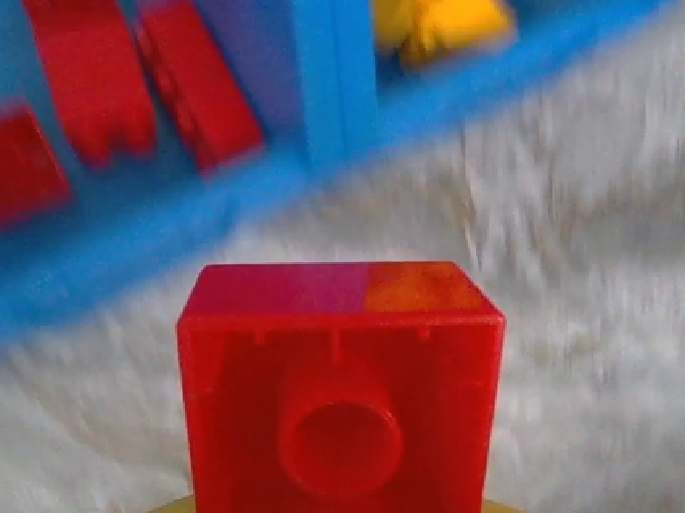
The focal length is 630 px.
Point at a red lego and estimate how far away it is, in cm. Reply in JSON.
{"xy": [211, 113], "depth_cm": 22.5}
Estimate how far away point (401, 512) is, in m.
0.066
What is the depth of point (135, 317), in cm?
24.5
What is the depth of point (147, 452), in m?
0.240
